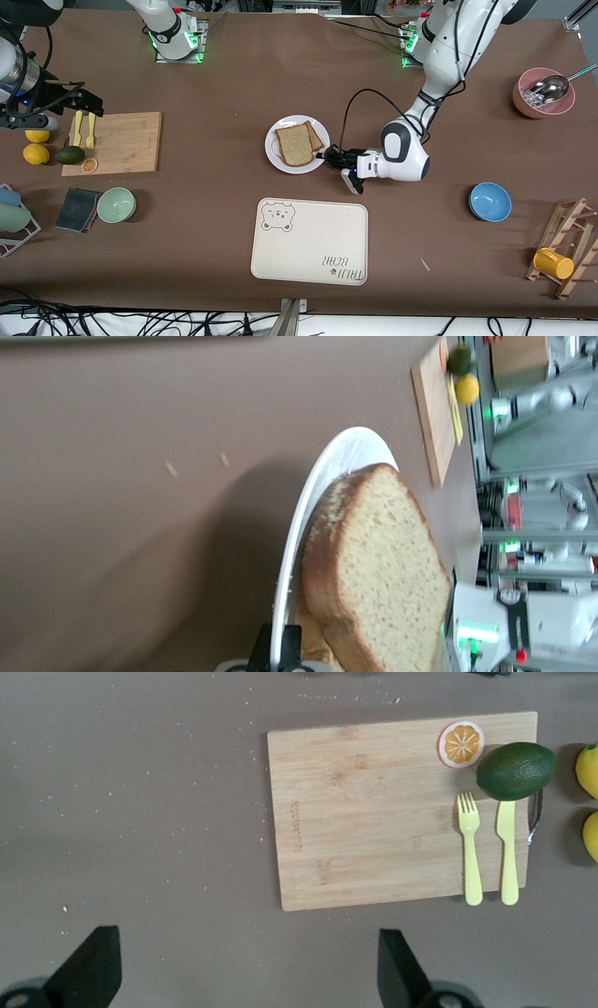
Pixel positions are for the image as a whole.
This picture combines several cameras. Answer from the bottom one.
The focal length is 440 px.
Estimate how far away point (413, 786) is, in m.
0.54
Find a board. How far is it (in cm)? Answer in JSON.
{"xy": [370, 813], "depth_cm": 54.7}
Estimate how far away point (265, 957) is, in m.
0.61
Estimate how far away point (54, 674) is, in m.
0.50
